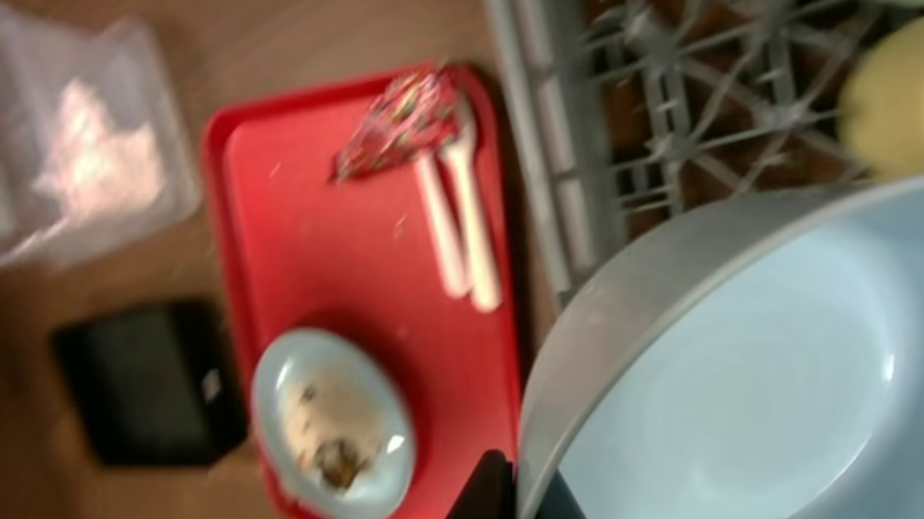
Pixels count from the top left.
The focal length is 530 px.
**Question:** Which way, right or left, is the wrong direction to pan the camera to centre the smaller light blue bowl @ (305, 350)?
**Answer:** right

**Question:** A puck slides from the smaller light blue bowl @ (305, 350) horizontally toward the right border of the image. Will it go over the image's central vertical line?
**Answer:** yes

